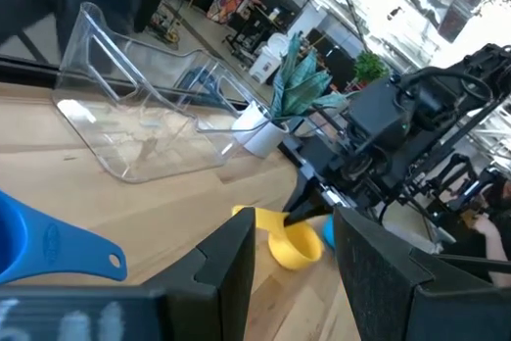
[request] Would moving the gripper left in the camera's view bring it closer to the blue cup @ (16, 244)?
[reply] yes
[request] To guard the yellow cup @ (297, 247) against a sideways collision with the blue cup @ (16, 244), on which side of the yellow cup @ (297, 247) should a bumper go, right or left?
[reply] left
